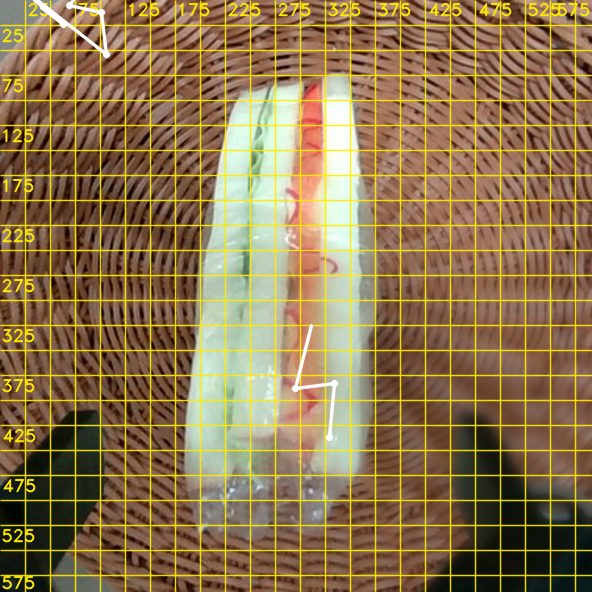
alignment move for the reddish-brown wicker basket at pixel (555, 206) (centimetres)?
11.2 cm right and 4.5 cm up should do it.

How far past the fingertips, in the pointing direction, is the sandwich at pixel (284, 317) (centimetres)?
Around 1.5 cm to go.

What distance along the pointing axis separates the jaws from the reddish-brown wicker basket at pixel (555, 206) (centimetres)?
Approx. 10.7 cm.

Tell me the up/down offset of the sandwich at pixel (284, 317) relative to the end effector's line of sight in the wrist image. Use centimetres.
About 2.5 cm up.

